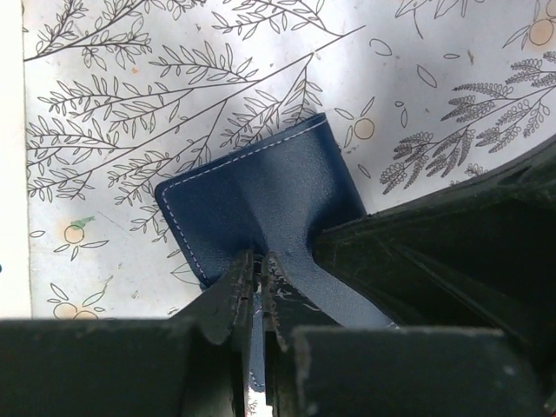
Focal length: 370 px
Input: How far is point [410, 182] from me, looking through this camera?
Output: ~6.9 in
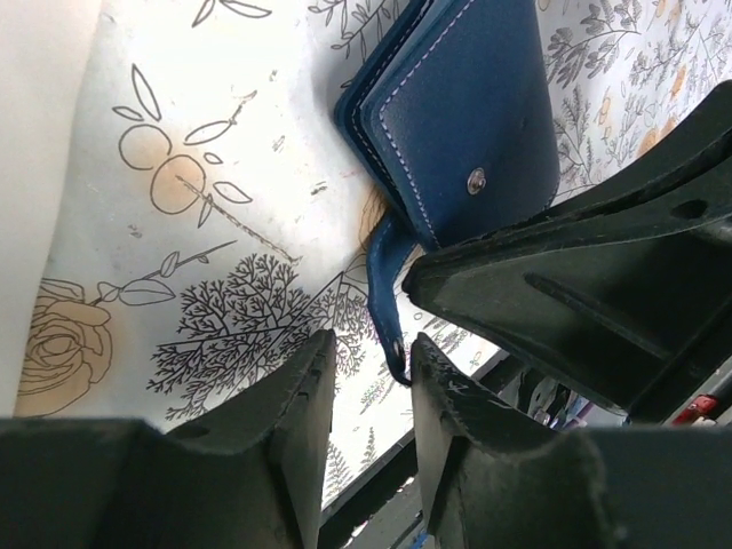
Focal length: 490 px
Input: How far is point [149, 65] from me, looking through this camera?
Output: ~3.6 in
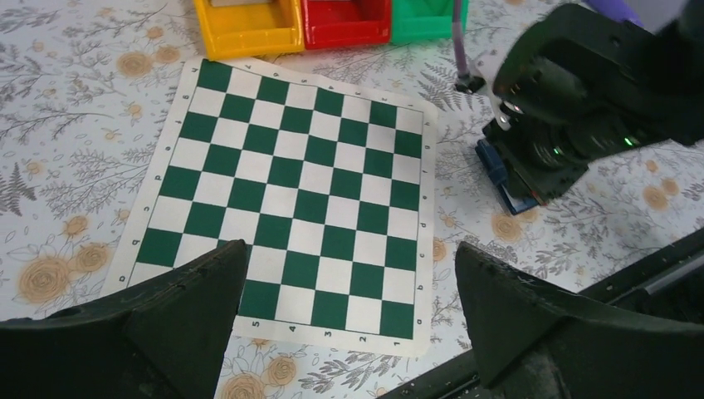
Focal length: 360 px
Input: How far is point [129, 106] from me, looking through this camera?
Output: ~16.4 in
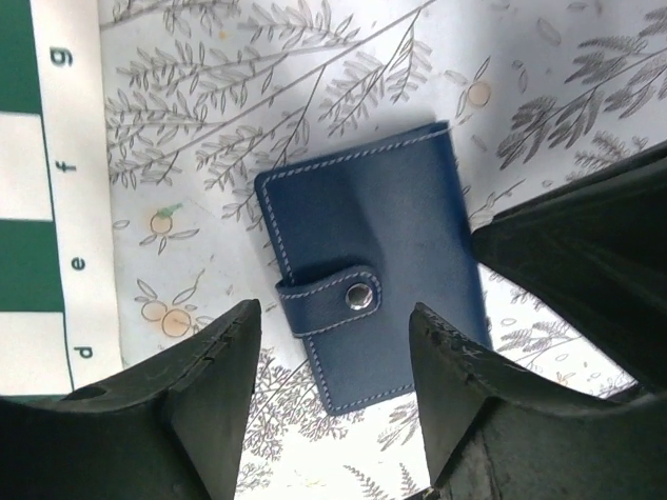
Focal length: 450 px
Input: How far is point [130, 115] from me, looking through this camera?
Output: ~6.3 in
